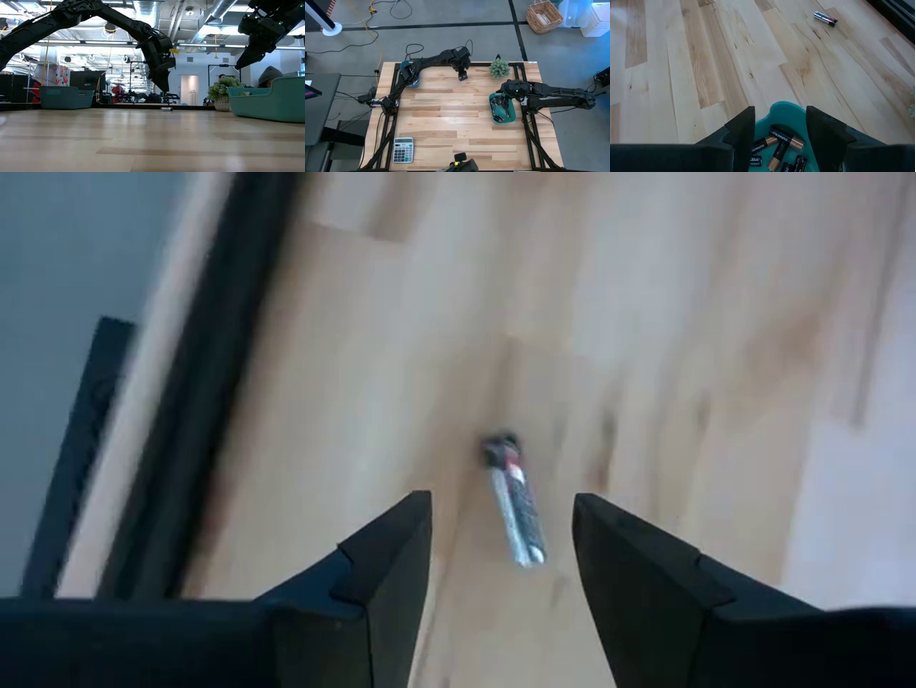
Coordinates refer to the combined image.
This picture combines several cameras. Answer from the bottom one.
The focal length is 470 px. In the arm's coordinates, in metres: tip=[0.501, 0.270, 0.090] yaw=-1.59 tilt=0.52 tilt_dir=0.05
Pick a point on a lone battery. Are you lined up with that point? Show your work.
Lone battery: at (514, 501)
Going straight down, the gripper lands at: (496, 514)
Error right in the picture ≈ 0.007 m
Error up in the picture ≈ 0.005 m
Picture right, in the arm's axes = (cos(yaw), sin(yaw)) = (cos(-1.59), sin(-1.59)) = (-0.019, -1.000)
Picture up, in the arm's axes = (-sin(yaw), cos(yaw)) = (1.000, -0.019)
Move = error right × picture right + error up × picture up = 0.007 × (-0.019, -1.000) + 0.005 × (1.000, -0.019) = (0.005, -0.007) m
Target = tip + move = (0.501, 0.270) + (0.005, -0.007) = (0.506, 0.263) m
Length of the move = √(0.005² + (-0.007)²) = 0.009 m
Lined up (within 0.02 m)? 0.009 < 0.02, so yes
